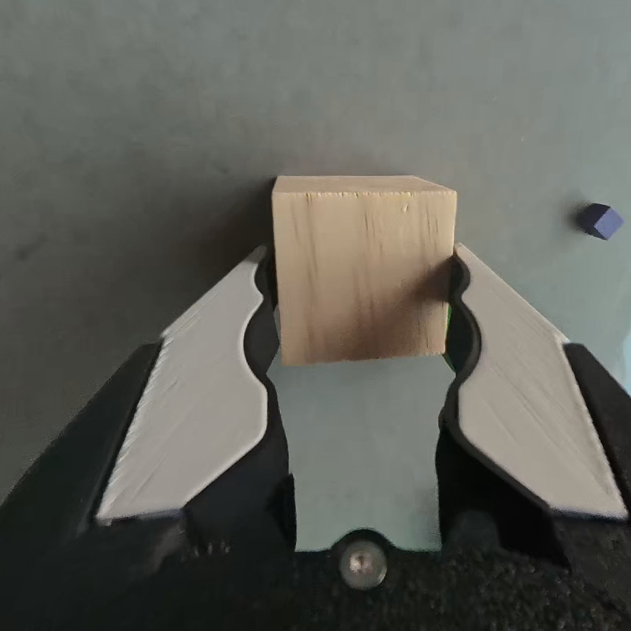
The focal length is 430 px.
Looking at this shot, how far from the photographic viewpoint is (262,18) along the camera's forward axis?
137mm

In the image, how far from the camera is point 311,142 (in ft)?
0.501

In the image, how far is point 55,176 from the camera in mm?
156

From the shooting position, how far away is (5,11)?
136 millimetres

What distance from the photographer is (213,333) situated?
3.87 inches

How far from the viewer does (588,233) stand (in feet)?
0.550

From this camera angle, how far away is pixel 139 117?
14.9 centimetres

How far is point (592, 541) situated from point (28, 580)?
0.239ft

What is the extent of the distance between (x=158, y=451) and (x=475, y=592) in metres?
0.051

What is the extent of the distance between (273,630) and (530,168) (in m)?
0.168

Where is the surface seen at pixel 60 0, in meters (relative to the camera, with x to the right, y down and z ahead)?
(-0.077, -0.097, 0.135)

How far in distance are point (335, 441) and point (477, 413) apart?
138mm

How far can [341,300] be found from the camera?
12.3 centimetres

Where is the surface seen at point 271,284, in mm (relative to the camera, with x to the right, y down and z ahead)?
(-11, -9, 124)

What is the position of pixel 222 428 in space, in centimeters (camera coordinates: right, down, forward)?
(-1.5, 1.9, 7.7)

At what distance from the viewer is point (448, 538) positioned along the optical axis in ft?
0.197
